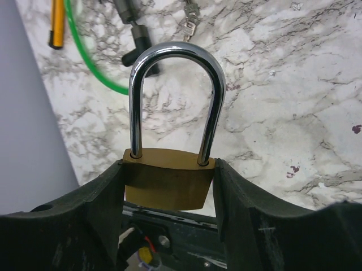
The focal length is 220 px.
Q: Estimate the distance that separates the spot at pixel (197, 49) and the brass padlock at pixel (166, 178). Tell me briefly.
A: Estimated: 7.5 cm.
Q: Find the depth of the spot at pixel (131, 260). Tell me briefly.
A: About 58.5 cm from the camera.
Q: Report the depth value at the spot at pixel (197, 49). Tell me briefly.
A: About 10.1 cm.
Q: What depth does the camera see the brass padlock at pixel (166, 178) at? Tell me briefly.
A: Maybe 13.5 cm.
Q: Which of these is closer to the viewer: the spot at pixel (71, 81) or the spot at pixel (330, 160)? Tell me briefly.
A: The closer one is the spot at pixel (330, 160).
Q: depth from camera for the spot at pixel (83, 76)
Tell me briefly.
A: That's 47.8 cm.
